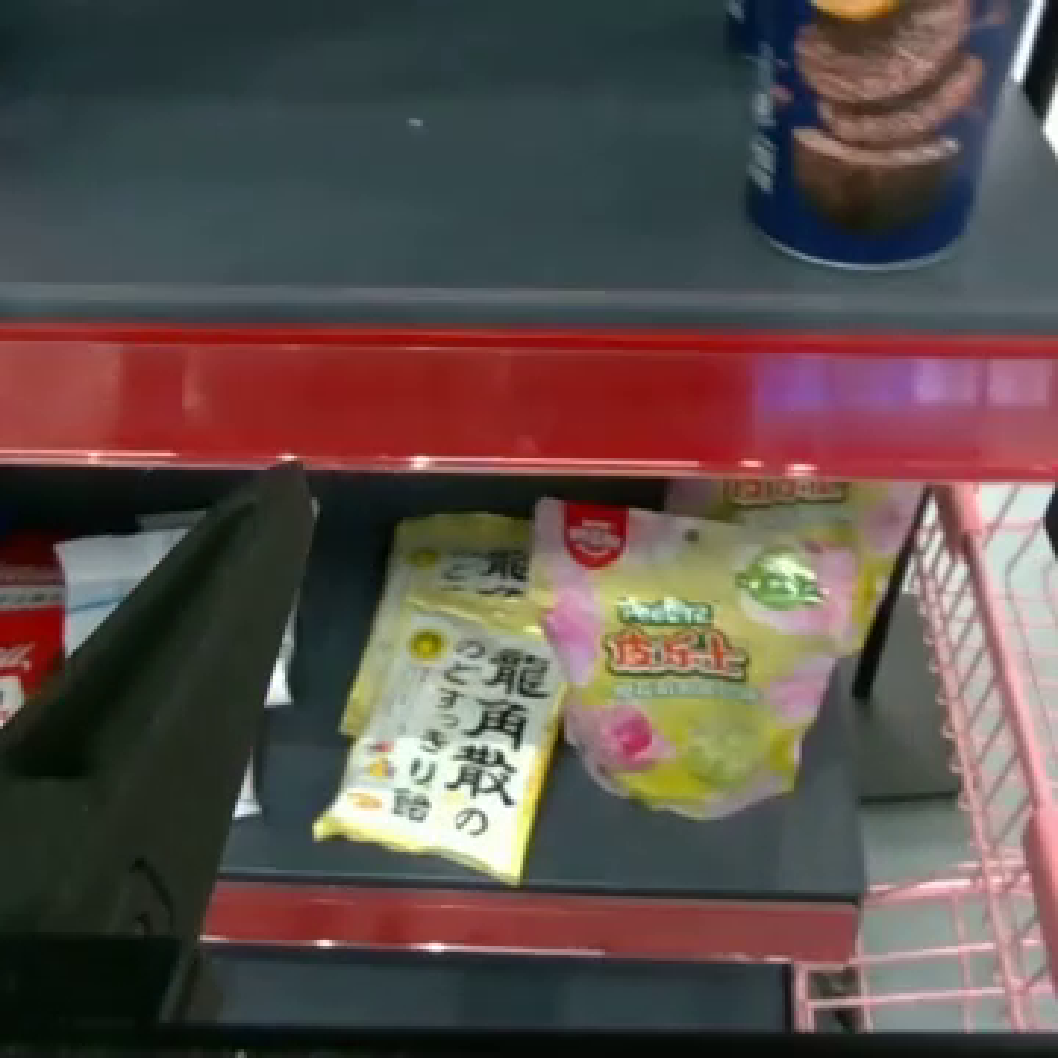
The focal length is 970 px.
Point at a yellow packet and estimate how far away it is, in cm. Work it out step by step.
Pixel: (445, 765)
Endpoints: (417, 853), (473, 619)
Size in the image = sqrt((473 - 417)^2 + (853 - 619)^2) = 241 px
Physical size: about 15.7 cm
Distance from the camera = focal length * physical size / size in the image = 970 * 15.7 / 241 = 63.2 cm
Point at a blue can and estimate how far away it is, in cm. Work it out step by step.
Pixel: (883, 72)
Endpoints: (753, 135), (985, 135)
Size in the image = 985 - 753 = 232 px
Physical size: about 5.7 cm
Distance from the camera = focal length * physical size / size in the image = 970 * 5.7 / 232 = 23.8 cm
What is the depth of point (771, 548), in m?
0.492
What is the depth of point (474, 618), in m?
0.664
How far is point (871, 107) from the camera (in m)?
0.229
